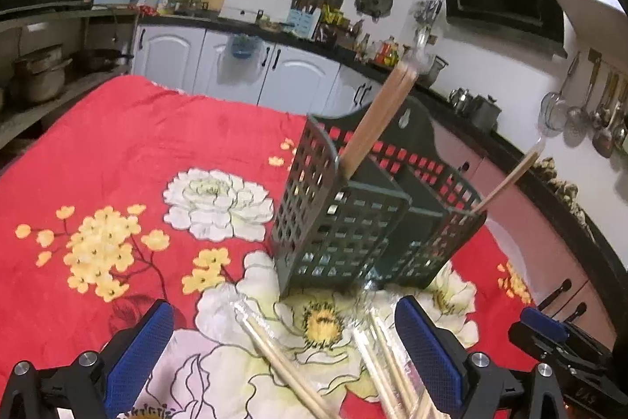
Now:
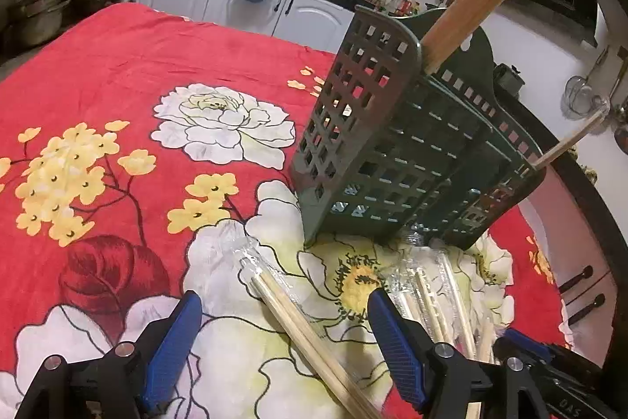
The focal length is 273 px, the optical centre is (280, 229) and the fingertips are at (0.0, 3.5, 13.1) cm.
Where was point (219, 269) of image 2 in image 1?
[219, 316]
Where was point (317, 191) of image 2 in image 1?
[286, 259]
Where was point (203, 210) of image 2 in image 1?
[207, 277]
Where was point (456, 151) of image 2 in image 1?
[386, 220]
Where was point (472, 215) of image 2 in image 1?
[420, 261]
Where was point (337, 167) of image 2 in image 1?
[296, 242]
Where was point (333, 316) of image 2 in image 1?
[301, 346]
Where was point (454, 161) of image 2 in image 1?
[386, 227]
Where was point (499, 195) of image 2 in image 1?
[442, 242]
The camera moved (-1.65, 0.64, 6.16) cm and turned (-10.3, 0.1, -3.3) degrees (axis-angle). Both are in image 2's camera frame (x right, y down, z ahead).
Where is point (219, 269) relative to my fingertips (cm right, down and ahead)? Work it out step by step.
Same point in image 1: (219, 316)
Lens distortion: small
Corrected for the turn = (219, 316) rotated by (10.3, -0.1, 3.3) degrees = (217, 261)
Disparity in y = 261 - 269 = -8 px, too small to triangulate
Depth by eye: about 12.2 cm
Right of the camera = (x - centre x) * depth / focal length = (219 - 280) * 12.2 / 273 = -2.7 cm
Down from the camera = (y - centre y) * depth / focal length = (269 - 229) * 12.2 / 273 = 1.8 cm
Offset = (right, down, depth) - fingertips = (-2.7, 1.8, 12.2) - (0.0, 3.5, 13.1) = (-2.7, -1.7, -0.9) cm
Between the fingers? maybe
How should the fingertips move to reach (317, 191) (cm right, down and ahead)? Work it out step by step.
Same point in image 1: (286, 259)
Lens distortion: small
Corrected for the turn = (286, 259) rotated by (10.3, -0.1, 3.3) degrees = (285, 210)
Disparity in x = 285 - 317 = -32 px
Pixels from centre = 285 - 280 = 5 px
Depth = (focal length * move right - pixels from centre * move ahead) / disparity = (273 * (-1.65) - 5 * 6.16) / (-32) = (-450.45 - 30.8) / (-32) = -481.25 / (-32) = 15.0 cm
Right of the camera = (x - centre x) * depth / focal length = (317 - 280) * 15.0 / 273 = 2.0 cm
Down from the camera = (y - centre y) * depth / focal length = (191 - 229) * 15.0 / 273 = -2.1 cm
Offset = (right, down, depth) - fingertips = (2.0, -2.1, 15.0) - (0.0, 3.5, 13.1) = (2.0, -5.6, 1.9) cm
Between the fingers? no
